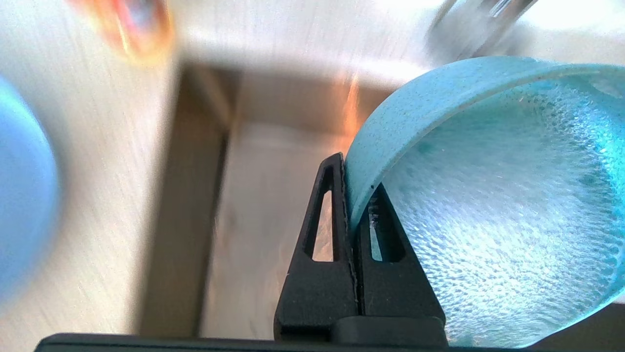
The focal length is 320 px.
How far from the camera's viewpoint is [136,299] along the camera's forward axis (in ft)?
0.824

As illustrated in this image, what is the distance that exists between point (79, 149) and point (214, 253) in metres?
0.234

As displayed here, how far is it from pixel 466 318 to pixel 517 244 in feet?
0.155

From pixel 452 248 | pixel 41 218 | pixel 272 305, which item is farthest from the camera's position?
pixel 272 305

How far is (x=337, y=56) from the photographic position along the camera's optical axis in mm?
321

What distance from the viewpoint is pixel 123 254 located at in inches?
9.94

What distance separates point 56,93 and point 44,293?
16.0 cm

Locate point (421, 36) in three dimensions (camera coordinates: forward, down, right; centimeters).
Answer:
(33.5, -15.2, 11.5)

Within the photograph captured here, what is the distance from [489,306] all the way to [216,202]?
35.3cm

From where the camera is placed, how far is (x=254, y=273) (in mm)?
461

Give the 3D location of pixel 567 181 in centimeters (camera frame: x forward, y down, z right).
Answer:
(15.5, 0.1, 12.5)

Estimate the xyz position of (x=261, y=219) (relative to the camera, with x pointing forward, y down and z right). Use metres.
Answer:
(0.473, 0.058, -0.077)

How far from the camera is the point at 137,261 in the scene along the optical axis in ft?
0.833

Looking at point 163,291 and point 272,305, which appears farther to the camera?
point 272,305

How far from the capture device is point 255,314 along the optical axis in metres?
0.454

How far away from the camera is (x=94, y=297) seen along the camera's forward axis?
9.68 inches

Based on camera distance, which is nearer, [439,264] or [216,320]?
[439,264]

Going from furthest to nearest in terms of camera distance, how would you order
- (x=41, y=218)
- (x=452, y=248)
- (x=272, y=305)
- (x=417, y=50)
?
(x=272, y=305)
(x=417, y=50)
(x=41, y=218)
(x=452, y=248)

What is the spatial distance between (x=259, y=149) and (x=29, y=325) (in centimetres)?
32.2

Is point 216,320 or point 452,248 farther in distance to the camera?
point 216,320

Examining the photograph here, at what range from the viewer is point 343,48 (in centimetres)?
32.0

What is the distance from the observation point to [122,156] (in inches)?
10.29

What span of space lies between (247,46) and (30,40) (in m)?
0.178
